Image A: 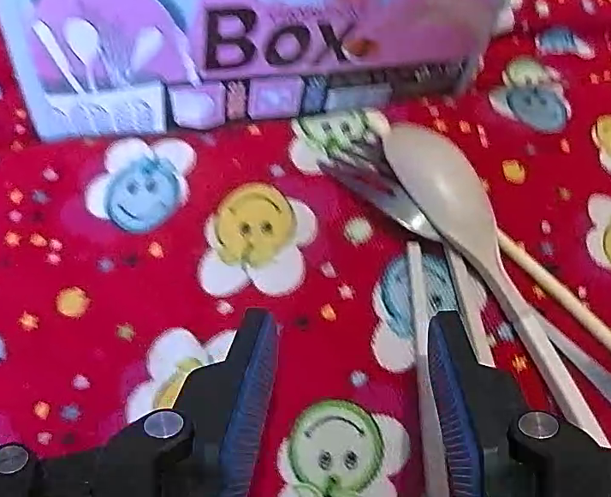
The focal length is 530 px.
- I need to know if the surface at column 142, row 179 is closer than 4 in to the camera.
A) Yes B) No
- B)
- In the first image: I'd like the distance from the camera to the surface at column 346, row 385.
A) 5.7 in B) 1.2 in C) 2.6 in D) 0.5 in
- A)
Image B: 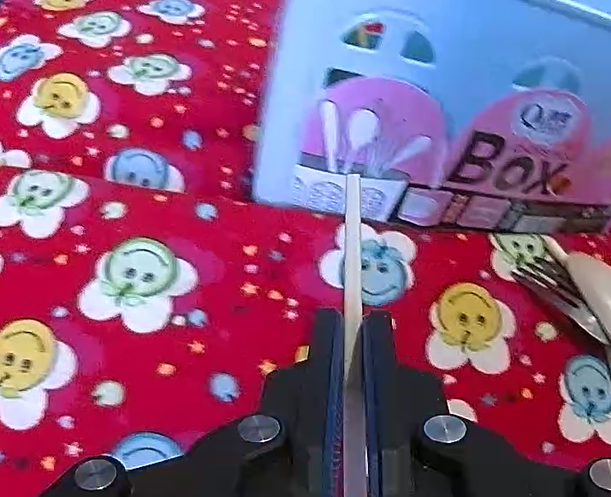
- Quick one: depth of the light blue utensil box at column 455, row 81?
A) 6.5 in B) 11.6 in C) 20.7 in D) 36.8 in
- A)
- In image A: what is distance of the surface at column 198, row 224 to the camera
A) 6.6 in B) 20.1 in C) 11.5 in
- A)
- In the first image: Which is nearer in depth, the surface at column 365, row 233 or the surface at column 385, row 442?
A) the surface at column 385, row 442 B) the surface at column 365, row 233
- A)
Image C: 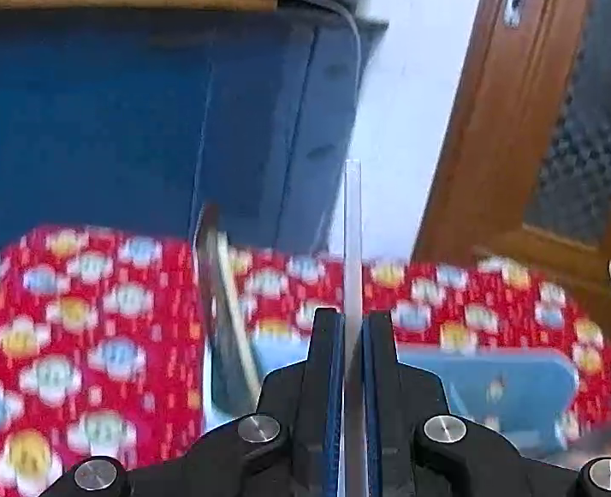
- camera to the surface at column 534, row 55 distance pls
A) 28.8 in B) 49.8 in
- B)
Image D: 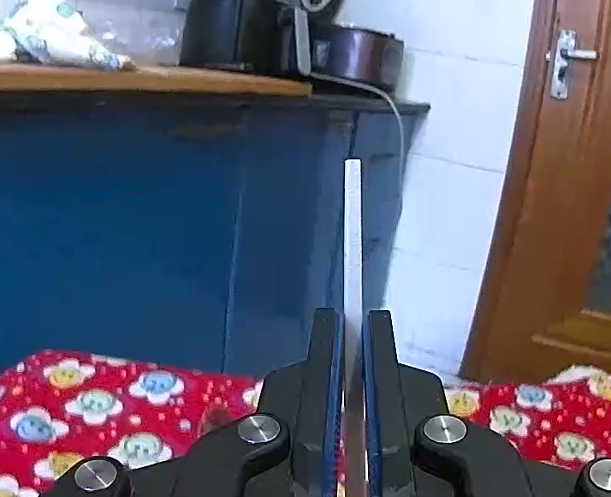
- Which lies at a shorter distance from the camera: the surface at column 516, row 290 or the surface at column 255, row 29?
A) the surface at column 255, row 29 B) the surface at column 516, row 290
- A)
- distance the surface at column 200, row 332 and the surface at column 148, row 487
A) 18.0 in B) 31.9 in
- B)
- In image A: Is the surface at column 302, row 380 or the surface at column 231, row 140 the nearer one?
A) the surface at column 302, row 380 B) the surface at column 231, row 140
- A)
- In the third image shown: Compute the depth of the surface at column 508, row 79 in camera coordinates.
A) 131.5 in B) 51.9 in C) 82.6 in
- B)
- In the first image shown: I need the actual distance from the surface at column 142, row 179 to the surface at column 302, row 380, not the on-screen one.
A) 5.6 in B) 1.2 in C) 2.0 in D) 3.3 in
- D)
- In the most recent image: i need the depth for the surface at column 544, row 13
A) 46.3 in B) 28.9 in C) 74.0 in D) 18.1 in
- A)
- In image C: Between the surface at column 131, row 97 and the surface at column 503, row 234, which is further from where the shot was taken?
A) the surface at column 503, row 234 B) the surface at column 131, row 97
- A)
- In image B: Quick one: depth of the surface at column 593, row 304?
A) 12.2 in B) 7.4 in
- B)
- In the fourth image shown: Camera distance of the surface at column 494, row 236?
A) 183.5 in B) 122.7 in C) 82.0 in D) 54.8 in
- D)
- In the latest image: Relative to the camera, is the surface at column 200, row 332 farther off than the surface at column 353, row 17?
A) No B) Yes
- A)
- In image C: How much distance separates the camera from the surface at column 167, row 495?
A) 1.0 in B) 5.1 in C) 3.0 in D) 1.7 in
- C)
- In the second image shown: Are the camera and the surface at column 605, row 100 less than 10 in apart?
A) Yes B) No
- A)
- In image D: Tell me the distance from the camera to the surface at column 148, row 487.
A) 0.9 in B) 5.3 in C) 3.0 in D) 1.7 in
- C)
